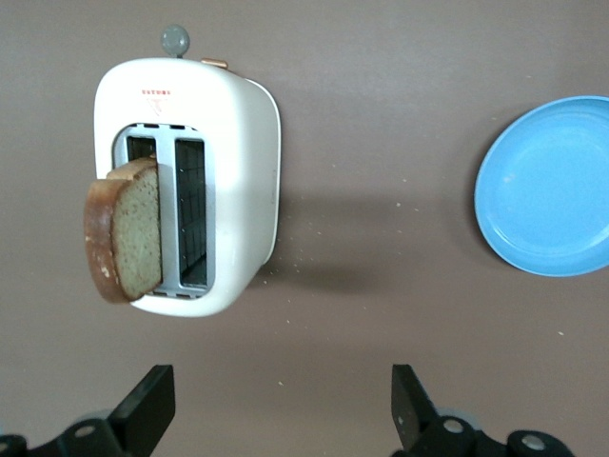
Query: Determine whether the point at (536, 427) is positioned farther from the camera than the white toaster at (243, 171).
Result: yes
Query: Determine whether the point at (371, 407) is positioned farther from the camera than the blue plate at (552, 190).
Result: yes
Query: Determine whether the bread slice at (124, 233) is positioned farther from the camera than the point at (375, 239).
Result: no
Query: Determine whether the point at (23, 20) is positioned farther from the camera than the point at (174, 195).
Result: yes
Query: Determine whether the point at (585, 415) is positioned farther from the camera than the point at (413, 70).
Result: yes
Query: Tell me the distance between the point at (413, 70) and the white toaster at (243, 171). Report lengths in m. Tell me briefly.
Result: Looks like 0.24 m.
